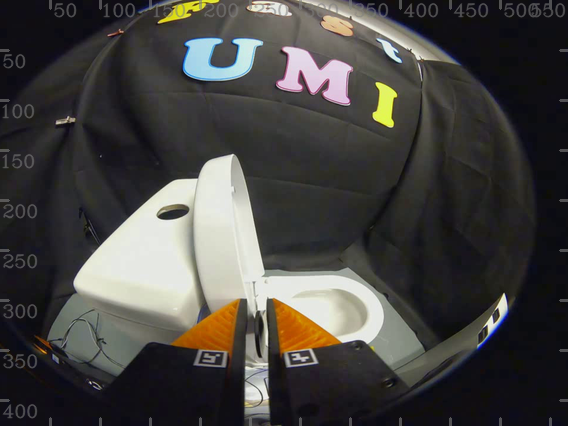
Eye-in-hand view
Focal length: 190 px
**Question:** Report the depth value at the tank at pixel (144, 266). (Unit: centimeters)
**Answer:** Depth: 12.2 centimeters.

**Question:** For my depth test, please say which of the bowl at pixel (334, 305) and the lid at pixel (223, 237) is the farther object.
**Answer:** The bowl, I'd say.

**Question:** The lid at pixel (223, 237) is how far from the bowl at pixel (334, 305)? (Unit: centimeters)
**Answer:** Just about 61.1 centimeters.

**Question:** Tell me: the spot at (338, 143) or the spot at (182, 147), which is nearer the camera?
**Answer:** Pretty sure it's the spot at (182, 147).

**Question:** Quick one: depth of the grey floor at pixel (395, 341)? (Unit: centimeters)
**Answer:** 73.6 centimeters from the camera.

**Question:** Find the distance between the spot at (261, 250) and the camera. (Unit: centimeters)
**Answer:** Estimated at 107.3 centimeters.

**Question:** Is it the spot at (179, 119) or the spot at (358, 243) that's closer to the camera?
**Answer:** The spot at (179, 119) is closest.

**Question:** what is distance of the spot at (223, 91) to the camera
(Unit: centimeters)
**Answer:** About 57.8 centimeters from the camera.

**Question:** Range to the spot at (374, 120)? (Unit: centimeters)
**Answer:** It's about 81.2 centimeters away.

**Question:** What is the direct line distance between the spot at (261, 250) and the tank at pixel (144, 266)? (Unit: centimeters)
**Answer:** About 97.1 centimeters, straight-line.

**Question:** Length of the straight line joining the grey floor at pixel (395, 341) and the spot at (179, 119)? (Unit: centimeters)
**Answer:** 166.2 centimeters

